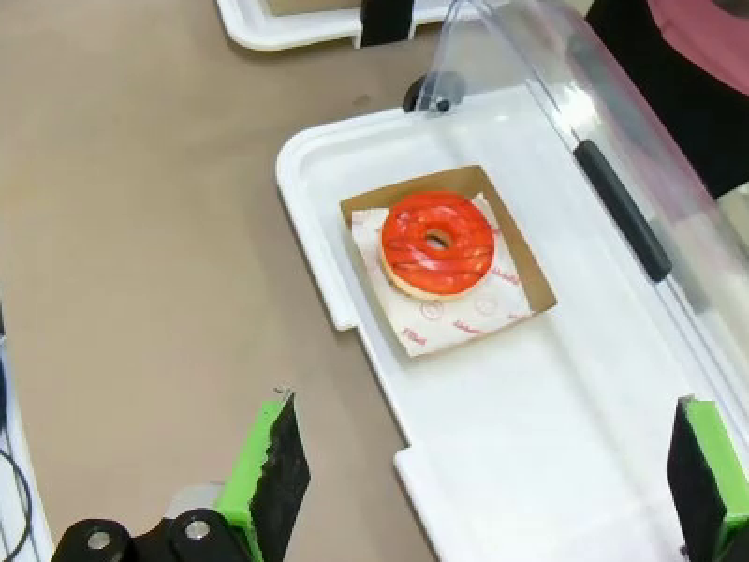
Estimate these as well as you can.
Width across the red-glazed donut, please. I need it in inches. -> 3 inches.
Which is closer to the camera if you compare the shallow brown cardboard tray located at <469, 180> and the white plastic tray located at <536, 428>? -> The white plastic tray.
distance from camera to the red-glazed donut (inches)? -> 21 inches.
